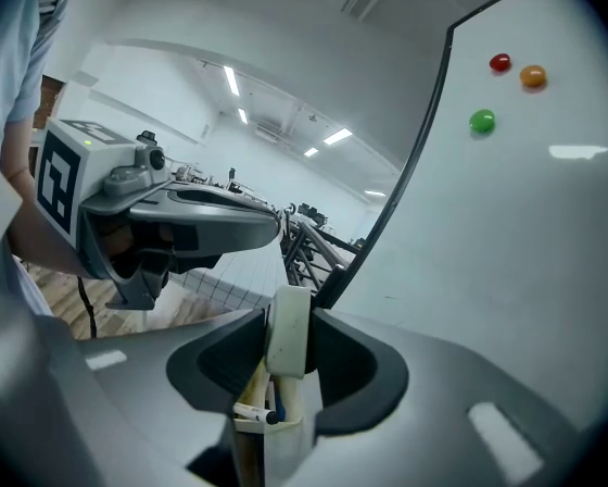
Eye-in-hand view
What's the depth of pixel 341,212 in this frame? I need it in centimeters. Answer in a sentence.
Seen from the camera, pixel 341,212 lies at a depth of 538 cm.
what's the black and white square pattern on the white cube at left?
a fiducial marker tag
What's the distance to the white eraser at 289,328 from the camera position? I need it in centimeters. Answer in a sentence.
From the lens, the white eraser at 289,328 is about 10 cm away.
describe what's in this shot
A gripper's dark fingers hold a white block near a whiteboard with coloured magnets, with another handheld gripper and a person at the left in a bright white room.
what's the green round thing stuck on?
the whiteboard
I'd like the distance from the camera to pixel 374,214. I need it in centimeters. Tell me briefly.
Pixel 374,214 has a depth from the camera of 540 cm.
